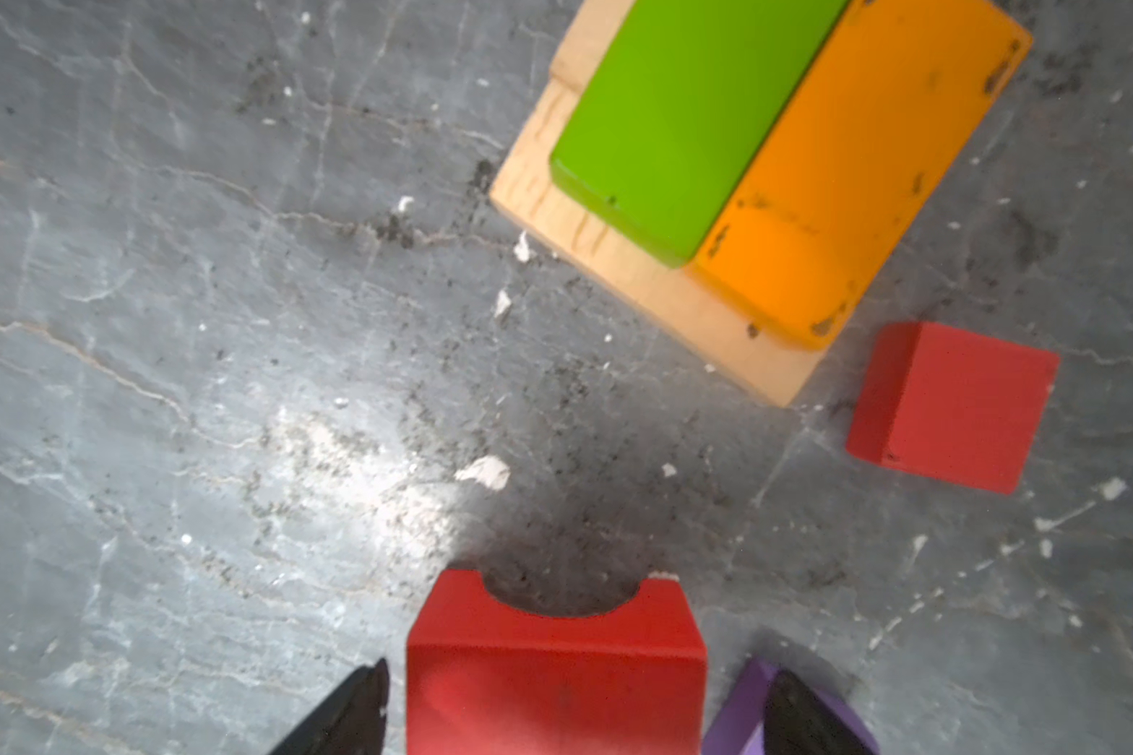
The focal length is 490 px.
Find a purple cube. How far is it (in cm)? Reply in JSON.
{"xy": [733, 743], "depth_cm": 11.9}
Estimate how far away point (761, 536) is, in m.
0.12
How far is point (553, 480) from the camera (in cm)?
12.1
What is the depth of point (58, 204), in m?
0.11
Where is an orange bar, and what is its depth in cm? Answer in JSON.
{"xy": [920, 56], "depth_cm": 8.0}
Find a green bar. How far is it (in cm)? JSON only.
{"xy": [714, 50], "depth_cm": 7.9}
